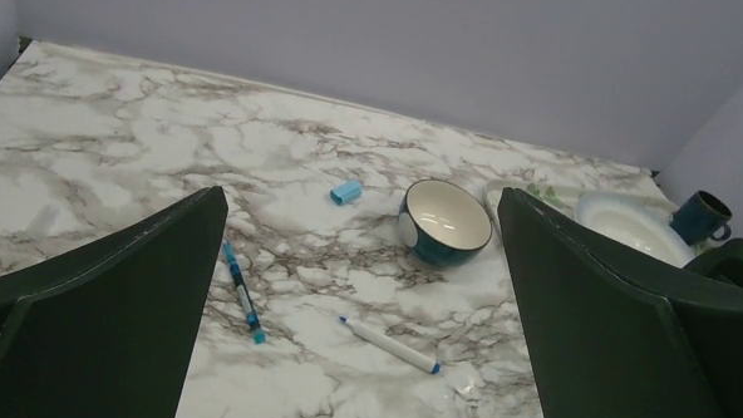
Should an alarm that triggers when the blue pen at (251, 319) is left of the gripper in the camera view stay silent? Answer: No
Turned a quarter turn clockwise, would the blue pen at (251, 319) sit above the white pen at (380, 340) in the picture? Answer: Yes
